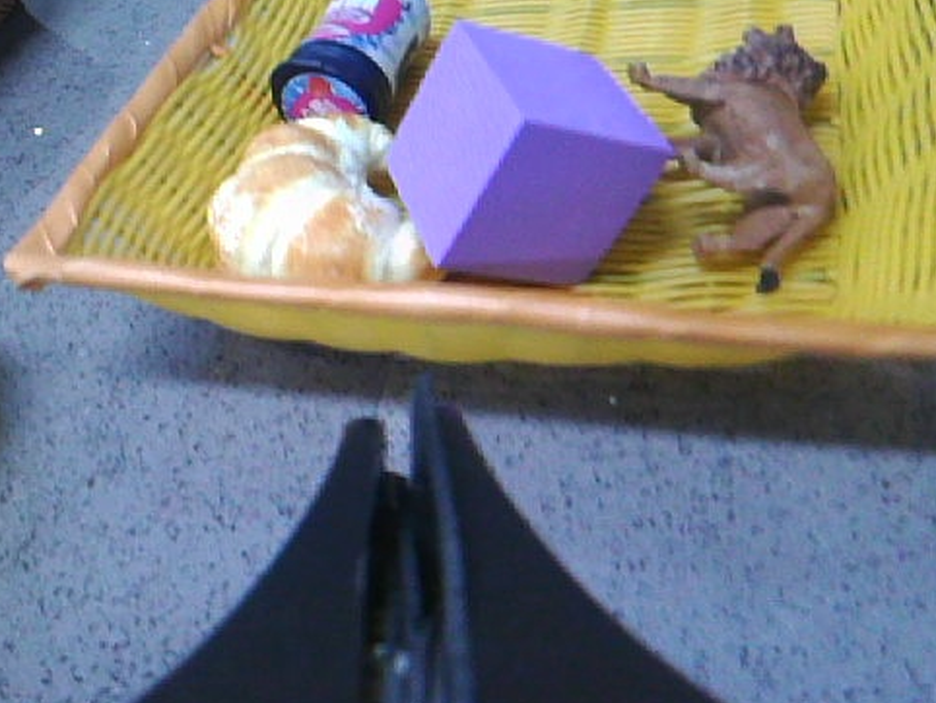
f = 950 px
Sweeping a sheet leftward across the whole view, which ends up covered first: the croissant at 298,214 or the brown toy animal at 754,150?
the brown toy animal
Knock the purple block at 525,156 into the brown toy animal at 754,150: which way does the brown toy animal at 754,150 go on camera, left or right?
right
Which would a vertical shutter slit moving right-to-left across the frame expose first, the purple block at 525,156 or the croissant at 298,214?
the purple block
